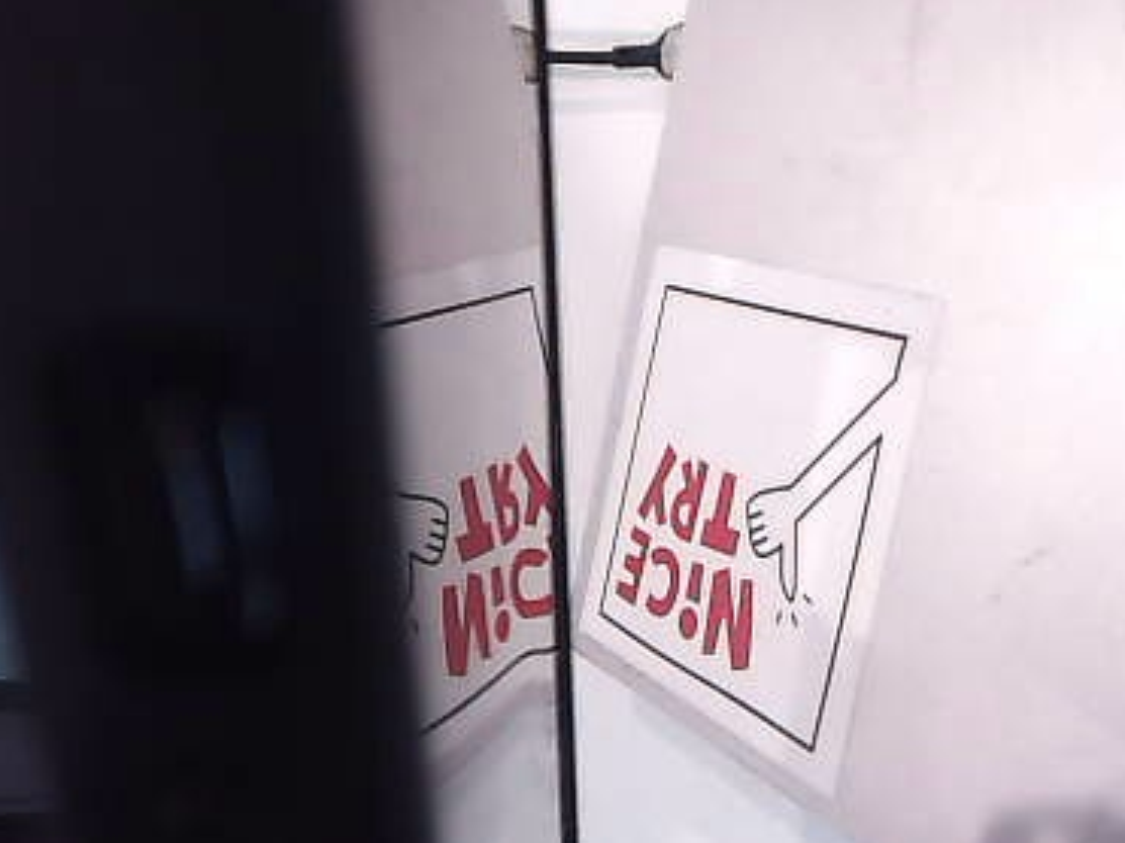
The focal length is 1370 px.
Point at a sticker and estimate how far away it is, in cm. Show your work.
Pixel: (777, 383)
Endpoints: (701, 715), (797, 277)
Span in pixels = √((797 − 701)² + (715 − 277)²) = 448 px
Actual span ≈ 9.0 cm
Depth = focal length × actual span / span in pixels = 1370 × 9.0 / 448 = 27.5 cm
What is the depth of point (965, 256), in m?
0.23
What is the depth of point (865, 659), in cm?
24.1
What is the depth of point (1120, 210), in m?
0.21
